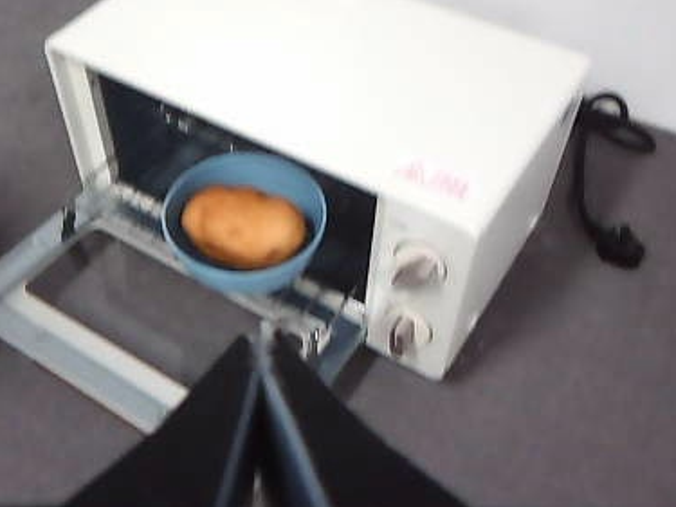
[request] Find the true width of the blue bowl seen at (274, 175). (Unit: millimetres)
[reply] About 118 mm
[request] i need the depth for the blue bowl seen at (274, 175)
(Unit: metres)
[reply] About 0.606 m
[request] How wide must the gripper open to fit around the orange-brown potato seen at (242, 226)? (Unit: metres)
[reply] About 0.061 m
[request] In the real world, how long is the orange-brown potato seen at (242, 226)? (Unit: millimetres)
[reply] About 92 mm
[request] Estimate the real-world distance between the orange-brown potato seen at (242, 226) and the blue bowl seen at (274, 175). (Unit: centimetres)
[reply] About 4.8 cm
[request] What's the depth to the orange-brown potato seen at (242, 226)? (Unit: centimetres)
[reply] About 58.6 cm
